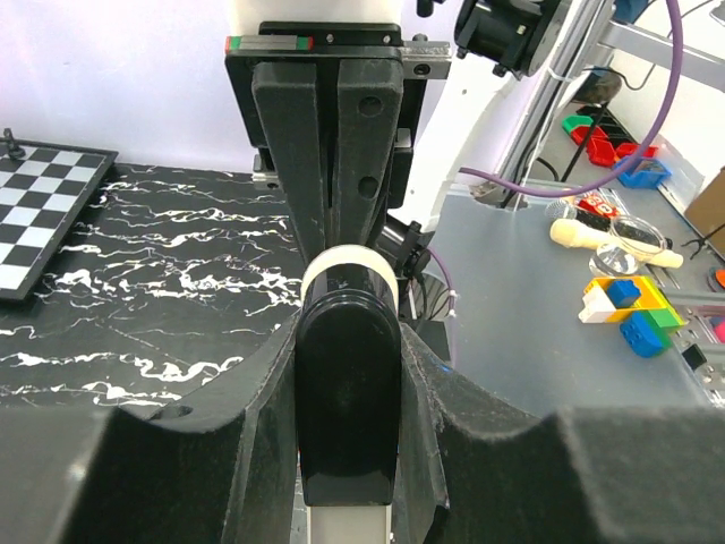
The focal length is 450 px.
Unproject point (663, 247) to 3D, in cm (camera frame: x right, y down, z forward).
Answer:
(53.1, -4.8, 75.4)

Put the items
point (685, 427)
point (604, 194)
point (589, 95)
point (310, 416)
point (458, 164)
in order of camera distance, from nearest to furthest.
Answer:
point (685, 427) → point (310, 416) → point (458, 164) → point (604, 194) → point (589, 95)

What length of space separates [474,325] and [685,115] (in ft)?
8.356

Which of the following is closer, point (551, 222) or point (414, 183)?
point (414, 183)

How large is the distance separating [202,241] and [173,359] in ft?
0.664

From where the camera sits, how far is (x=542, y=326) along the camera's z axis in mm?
661

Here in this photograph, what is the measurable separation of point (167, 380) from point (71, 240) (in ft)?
0.904

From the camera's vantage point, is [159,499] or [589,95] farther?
[589,95]

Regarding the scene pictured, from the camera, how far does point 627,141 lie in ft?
8.746

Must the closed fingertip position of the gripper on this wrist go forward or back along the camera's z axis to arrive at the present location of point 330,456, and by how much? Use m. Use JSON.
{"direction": "back", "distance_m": 0.024}

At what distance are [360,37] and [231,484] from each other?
0.149 m

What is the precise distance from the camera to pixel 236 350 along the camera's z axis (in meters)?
0.550

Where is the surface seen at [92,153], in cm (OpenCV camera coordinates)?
(-43.2, -20.1, 72.5)

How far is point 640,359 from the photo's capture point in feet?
2.131

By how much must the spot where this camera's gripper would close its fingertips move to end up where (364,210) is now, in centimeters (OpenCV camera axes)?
(0.6, -4.4, 2.9)

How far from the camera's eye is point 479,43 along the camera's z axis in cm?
44.8

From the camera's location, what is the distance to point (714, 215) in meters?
2.166

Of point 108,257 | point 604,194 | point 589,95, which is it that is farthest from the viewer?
point 589,95

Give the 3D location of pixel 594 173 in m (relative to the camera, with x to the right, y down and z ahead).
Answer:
(1.312, -0.556, 2.407)

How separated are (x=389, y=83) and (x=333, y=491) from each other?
12.8 centimetres

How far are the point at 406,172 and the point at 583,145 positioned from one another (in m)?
2.232

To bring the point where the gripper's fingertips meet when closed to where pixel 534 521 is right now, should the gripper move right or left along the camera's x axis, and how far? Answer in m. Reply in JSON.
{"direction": "right", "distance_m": 0.021}

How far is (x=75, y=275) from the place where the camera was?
1.920 feet

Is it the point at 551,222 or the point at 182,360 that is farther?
the point at 551,222

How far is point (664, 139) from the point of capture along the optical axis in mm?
2503

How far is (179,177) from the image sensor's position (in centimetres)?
75.2

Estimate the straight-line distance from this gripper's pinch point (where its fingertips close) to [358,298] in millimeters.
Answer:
37
